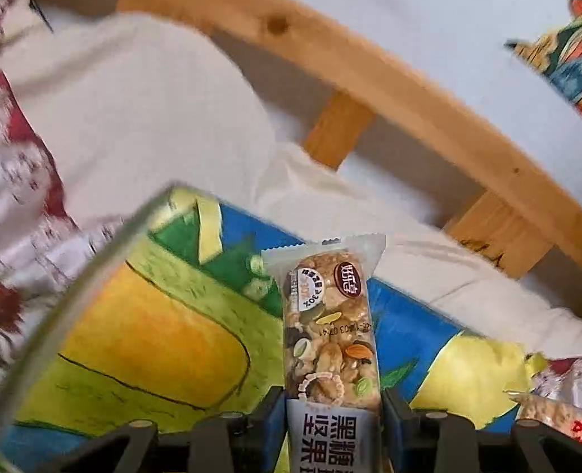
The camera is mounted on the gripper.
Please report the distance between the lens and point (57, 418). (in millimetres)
198 mm.

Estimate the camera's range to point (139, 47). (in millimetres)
333 mm.

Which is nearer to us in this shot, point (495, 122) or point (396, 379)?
Point (396, 379).

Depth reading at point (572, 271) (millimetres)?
449 mm.

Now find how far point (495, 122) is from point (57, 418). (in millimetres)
506 mm.

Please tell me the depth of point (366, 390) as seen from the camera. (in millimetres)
135 mm.

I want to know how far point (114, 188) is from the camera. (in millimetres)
324 mm.

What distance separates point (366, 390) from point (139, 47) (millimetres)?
343 mm.

